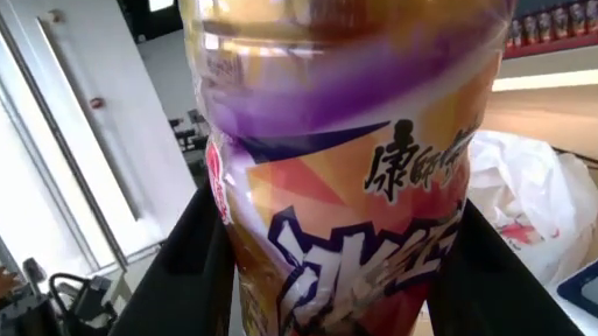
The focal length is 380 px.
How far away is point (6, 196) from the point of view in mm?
2750

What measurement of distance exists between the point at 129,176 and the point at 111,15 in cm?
119.7

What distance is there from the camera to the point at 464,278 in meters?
0.078

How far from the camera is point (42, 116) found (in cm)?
272.2

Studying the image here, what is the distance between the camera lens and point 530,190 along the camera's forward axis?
0.523 meters

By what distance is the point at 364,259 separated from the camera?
2.99 inches

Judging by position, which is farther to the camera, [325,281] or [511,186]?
[511,186]

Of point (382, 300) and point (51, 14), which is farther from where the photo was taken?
point (51, 14)

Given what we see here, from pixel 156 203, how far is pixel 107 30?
1.341 metres

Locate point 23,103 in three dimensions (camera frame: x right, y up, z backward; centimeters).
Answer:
(-196.2, 46.2, -270.6)

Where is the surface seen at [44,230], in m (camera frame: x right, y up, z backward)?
(-1.917, -0.472, -2.851)

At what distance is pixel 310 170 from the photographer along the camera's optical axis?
0.221 feet

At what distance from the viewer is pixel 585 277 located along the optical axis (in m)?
0.328

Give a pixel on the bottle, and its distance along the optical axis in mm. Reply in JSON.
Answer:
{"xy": [350, 163], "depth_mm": 66}

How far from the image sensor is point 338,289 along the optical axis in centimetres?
8.0

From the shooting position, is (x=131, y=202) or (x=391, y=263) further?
(x=131, y=202)

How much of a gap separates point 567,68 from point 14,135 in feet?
10.683

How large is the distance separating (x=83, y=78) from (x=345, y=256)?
10.564 feet
